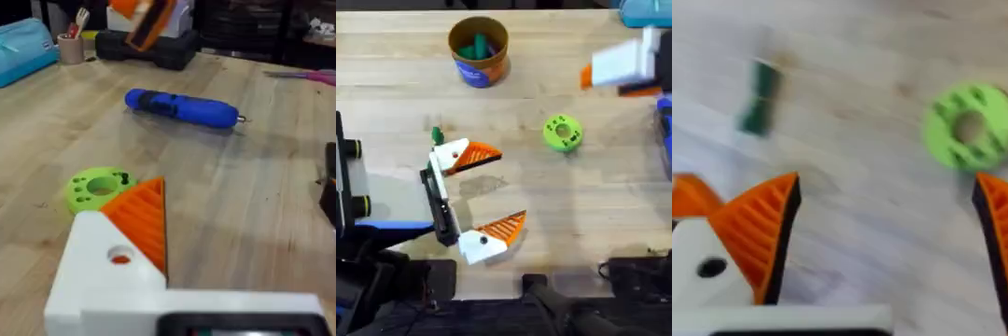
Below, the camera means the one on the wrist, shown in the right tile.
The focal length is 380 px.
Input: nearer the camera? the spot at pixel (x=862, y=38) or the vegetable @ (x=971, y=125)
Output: the vegetable @ (x=971, y=125)
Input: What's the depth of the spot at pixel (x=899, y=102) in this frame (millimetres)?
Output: approximately 399 mm
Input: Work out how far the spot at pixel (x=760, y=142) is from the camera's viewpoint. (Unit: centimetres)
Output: approximately 53.1 cm
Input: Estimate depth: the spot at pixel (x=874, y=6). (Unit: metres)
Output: approximately 0.410 m
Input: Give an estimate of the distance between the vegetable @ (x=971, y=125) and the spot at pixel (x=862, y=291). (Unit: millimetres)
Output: approximately 231 mm
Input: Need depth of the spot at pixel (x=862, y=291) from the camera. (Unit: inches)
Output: approximately 17.5 in
